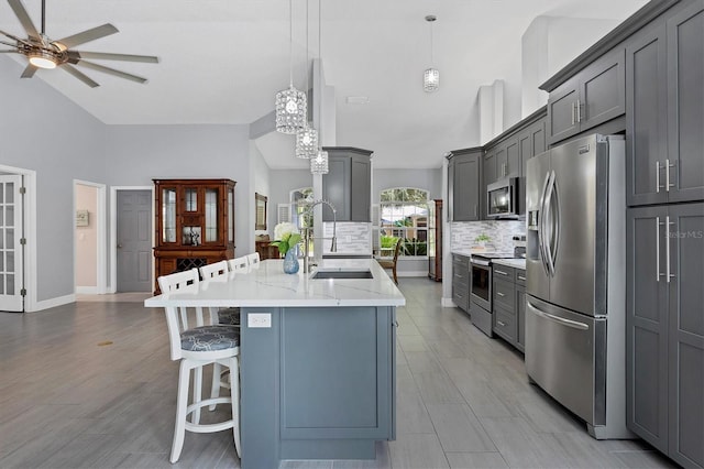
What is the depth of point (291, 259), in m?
2.949
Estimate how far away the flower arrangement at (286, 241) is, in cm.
287.1
